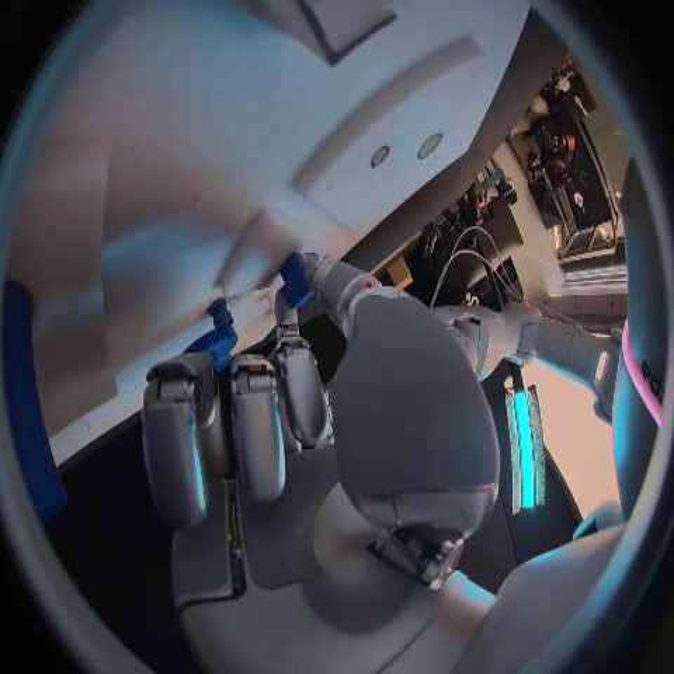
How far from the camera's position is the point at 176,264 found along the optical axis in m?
0.06

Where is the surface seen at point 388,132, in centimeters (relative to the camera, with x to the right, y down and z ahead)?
(2.8, -7.9, 7.0)

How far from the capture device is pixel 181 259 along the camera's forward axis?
64mm

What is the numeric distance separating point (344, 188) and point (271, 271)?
2.77 inches

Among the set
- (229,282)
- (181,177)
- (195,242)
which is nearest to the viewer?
(181,177)

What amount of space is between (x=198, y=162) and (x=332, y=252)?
5.93 inches

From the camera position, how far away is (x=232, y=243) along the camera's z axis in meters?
0.08

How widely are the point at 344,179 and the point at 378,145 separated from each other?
0.02 m

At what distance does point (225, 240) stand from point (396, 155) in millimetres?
104

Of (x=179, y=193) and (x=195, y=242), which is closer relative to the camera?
(x=179, y=193)

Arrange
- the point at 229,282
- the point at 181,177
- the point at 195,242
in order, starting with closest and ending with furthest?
the point at 181,177
the point at 195,242
the point at 229,282

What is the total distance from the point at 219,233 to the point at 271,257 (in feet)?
0.16

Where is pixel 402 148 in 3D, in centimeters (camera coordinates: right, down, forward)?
(4.2, -8.9, 8.6)

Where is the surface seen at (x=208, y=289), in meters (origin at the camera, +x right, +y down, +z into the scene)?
(-0.074, -0.022, 0.098)

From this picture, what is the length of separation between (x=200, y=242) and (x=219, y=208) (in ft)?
0.05

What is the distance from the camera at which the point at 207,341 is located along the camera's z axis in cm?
14.1

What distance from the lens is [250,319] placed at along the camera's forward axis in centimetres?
20.1

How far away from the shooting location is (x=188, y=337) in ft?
0.41

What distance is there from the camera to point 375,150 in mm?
79

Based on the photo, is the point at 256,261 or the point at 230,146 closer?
the point at 230,146

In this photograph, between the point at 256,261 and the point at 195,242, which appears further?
the point at 256,261

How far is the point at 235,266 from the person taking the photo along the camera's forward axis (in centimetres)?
9.5

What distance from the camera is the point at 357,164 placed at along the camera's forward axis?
0.08 m
